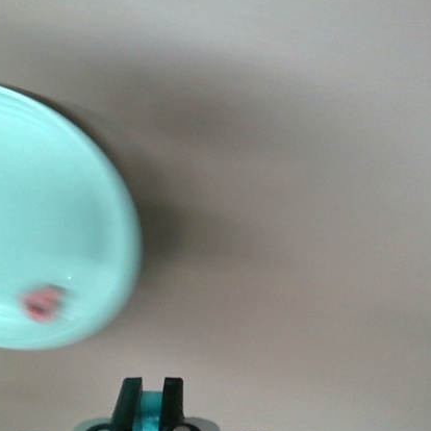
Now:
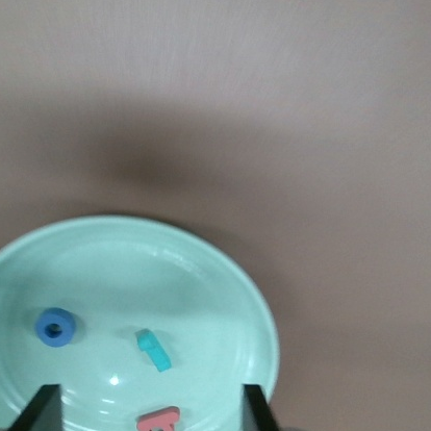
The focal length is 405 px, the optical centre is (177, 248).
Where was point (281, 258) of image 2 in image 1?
[145, 144]
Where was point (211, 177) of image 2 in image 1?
[71, 54]
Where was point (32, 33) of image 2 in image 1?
out of view
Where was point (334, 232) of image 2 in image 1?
[194, 121]
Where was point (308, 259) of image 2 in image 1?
[171, 147]
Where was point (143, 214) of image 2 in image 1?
[10, 89]
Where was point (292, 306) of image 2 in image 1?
[158, 194]
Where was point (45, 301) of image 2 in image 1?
out of view
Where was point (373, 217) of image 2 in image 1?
[231, 107]
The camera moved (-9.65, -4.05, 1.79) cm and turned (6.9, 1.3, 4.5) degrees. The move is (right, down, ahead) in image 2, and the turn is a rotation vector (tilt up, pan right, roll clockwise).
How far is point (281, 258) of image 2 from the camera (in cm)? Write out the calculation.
In image 1: (145, 144)
Lens distortion: small
Without the rotation = (145, 144) rotated by (-6.9, -1.3, -4.5) degrees = (131, 198)
Disparity in x = 131 - 281 = -150 px
Pixels from centre = 131 - 177 = -46 px
Depth = (focal length * move right - pixels from centre * move ahead) / disparity = (405 * (-9.65) - (-46) * 1.79) / (-150) = (-3908.25 - (-82.34)) / (-150) = -3825.91 / (-150) = 25.5 cm
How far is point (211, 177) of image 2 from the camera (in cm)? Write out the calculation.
In image 1: (71, 54)
Lens distortion: small
Without the rotation = (71, 54) rotated by (-6.9, -1.3, -4.5) degrees = (54, 119)
Disparity in x = 54 - 211 = -157 px
Pixels from centre = 54 - 177 = -123 px
Depth = (focal length * move right - pixels from centre * move ahead) / disparity = (405 * (-9.65) - (-123) * 1.79) / (-157) = (-3908.25 - (-220.17)) / (-157) = -3688.08 / (-157) = 23.5 cm
